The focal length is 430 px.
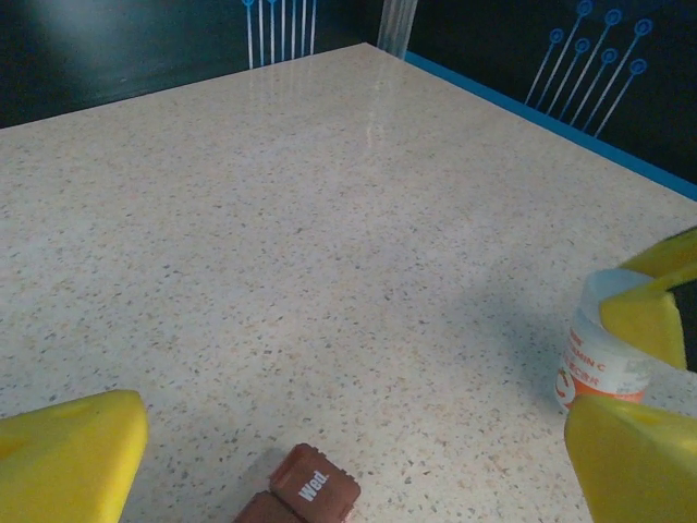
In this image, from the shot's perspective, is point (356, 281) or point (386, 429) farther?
point (356, 281)

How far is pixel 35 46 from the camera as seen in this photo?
0.390 metres

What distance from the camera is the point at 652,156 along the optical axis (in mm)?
549

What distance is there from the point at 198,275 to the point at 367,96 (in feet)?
1.191

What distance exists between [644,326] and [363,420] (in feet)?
0.504

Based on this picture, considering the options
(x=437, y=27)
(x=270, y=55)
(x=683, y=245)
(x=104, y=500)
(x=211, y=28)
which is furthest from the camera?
(x=437, y=27)

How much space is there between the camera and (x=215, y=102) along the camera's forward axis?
49.6 centimetres

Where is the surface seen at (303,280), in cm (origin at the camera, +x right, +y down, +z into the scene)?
(-3.4, 1.5, 32.2)

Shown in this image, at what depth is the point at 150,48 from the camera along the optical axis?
465 millimetres

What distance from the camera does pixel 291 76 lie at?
1.876 feet

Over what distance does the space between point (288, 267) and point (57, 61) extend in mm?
319

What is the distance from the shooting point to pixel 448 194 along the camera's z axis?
1.400 feet

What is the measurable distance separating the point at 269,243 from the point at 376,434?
171 mm

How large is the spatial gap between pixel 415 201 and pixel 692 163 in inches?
15.18

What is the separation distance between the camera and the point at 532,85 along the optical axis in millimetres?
616

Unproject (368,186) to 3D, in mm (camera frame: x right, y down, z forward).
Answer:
(20, -73, 418)

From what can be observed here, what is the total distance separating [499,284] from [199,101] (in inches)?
15.34

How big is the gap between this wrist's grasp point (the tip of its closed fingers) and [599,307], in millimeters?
167

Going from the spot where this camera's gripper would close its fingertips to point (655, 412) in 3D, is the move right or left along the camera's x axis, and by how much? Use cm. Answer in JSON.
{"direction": "right", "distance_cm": 5.7}

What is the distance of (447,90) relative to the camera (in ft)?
1.998

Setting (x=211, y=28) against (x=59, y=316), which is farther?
(x=211, y=28)

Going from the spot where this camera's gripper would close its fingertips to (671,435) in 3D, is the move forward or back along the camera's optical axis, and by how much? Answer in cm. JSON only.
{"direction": "back", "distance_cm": 2.3}

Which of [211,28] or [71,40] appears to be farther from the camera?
[211,28]

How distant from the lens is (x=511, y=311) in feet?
1.075

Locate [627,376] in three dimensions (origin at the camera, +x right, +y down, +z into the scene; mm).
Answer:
(143, 59, 215)

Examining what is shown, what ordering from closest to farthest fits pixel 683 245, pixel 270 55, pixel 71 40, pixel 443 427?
pixel 683 245, pixel 443 427, pixel 71 40, pixel 270 55

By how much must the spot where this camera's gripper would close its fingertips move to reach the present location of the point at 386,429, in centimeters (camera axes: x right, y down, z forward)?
(2.1, 6.5, 15.6)
